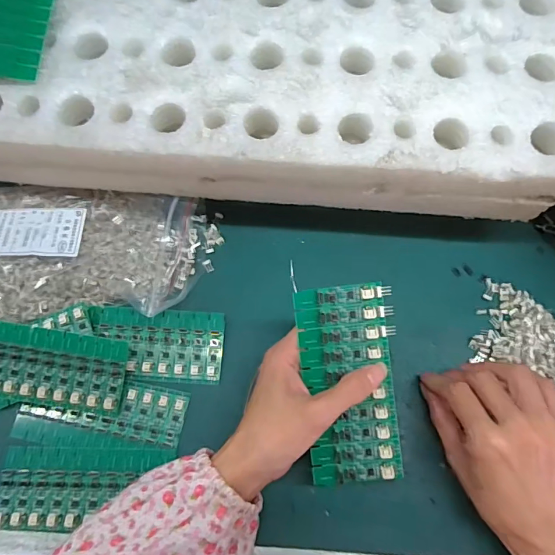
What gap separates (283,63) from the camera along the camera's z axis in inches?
13.12

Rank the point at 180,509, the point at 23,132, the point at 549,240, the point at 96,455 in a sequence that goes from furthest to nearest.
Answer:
the point at 549,240
the point at 96,455
the point at 23,132
the point at 180,509

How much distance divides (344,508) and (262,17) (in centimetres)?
39.6

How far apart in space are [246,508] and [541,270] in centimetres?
33.8

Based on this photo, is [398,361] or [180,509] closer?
[180,509]

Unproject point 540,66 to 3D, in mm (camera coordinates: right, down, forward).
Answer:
(200, -161, 334)

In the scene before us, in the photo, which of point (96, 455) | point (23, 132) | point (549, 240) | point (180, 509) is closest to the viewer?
point (180, 509)

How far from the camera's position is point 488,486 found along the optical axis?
0.925 ft

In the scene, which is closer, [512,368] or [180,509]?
[180,509]

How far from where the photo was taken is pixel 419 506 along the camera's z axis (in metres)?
0.328

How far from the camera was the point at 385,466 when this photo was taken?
29.6cm

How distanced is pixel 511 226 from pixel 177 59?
34.2 cm

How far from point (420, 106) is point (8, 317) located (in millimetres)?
378

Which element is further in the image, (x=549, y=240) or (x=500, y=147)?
(x=549, y=240)

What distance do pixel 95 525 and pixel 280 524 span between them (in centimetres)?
13.3

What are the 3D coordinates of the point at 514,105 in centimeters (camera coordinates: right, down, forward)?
(17.5, -12.7, 32.2)

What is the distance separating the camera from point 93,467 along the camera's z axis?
33.2 centimetres

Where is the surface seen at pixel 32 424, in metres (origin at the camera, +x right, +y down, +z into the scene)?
(-0.206, 0.124, 0.343)

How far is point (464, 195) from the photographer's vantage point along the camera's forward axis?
0.336 meters

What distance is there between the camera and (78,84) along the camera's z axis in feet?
1.063

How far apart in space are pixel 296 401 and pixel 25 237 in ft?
0.883

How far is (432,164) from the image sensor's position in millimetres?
308

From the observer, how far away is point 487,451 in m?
0.277
